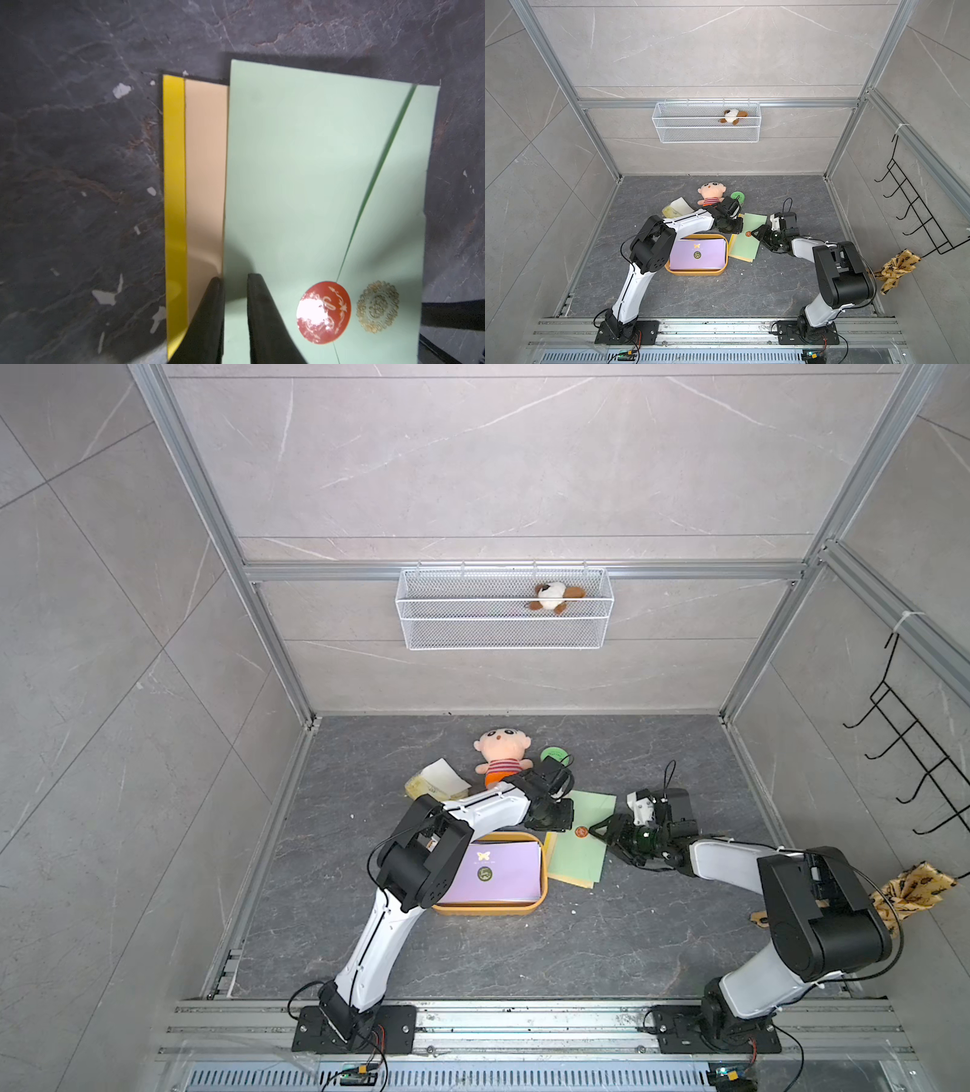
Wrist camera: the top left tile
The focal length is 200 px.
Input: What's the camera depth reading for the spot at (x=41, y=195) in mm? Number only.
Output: 68
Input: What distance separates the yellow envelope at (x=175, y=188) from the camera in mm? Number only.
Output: 84
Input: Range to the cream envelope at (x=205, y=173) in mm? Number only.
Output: 88
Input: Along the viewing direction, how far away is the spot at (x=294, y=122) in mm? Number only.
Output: 97
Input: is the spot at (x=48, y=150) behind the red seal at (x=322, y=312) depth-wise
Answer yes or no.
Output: no
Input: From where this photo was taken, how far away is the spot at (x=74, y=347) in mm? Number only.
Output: 76
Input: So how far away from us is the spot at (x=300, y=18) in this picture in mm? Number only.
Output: 103
